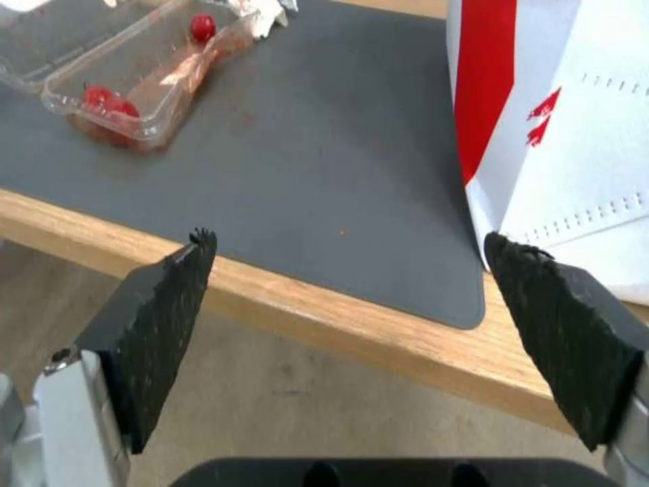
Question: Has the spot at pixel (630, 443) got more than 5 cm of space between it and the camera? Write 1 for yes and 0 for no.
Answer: 1

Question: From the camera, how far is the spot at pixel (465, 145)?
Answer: About 22.4 cm.

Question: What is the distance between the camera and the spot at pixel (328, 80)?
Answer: The depth is 35.6 cm.

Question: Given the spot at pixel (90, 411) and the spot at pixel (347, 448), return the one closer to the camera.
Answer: Looks like the spot at pixel (90, 411).

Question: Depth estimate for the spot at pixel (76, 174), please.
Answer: Around 25.3 cm.

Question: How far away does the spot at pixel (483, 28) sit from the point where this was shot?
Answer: About 18.8 cm.

